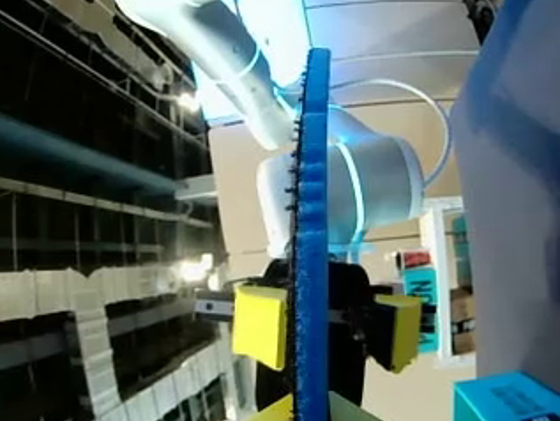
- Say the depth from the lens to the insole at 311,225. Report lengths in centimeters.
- Close to 7.9 cm.
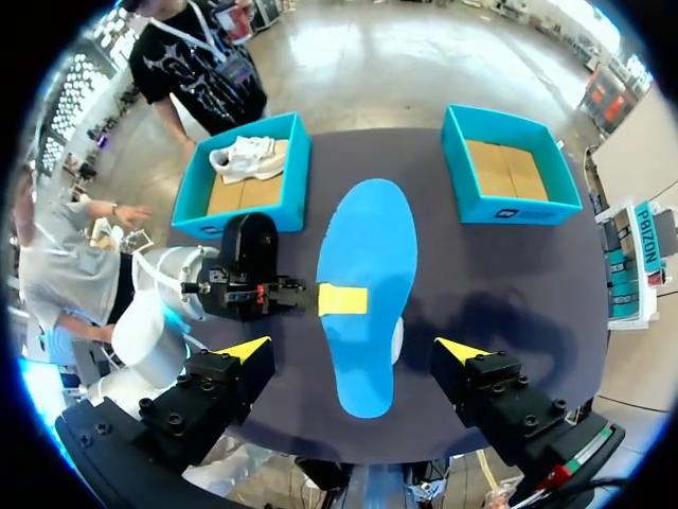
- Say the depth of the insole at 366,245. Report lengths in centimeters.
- Close to 19.6 cm.
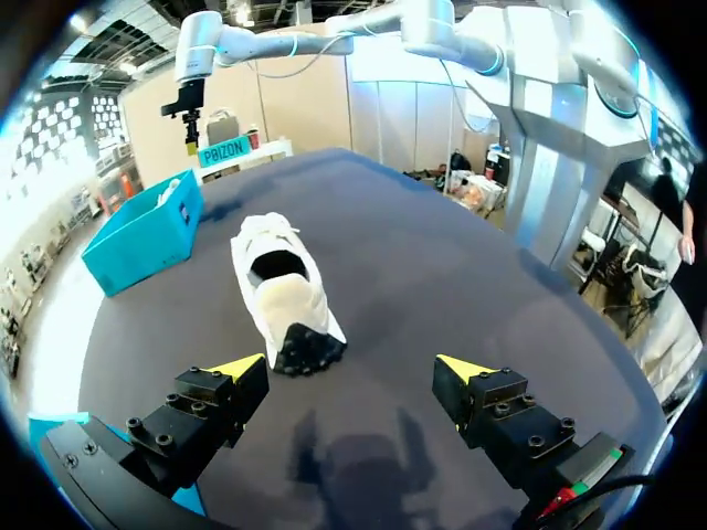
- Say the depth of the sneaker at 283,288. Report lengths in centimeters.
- Close to 18.6 cm.
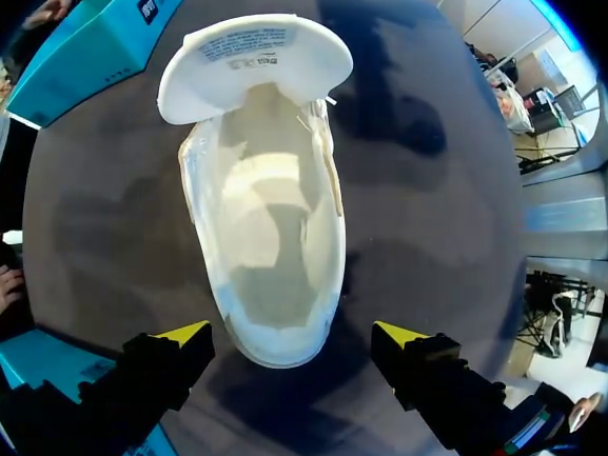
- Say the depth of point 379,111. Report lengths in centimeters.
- Close to 23.1 cm.
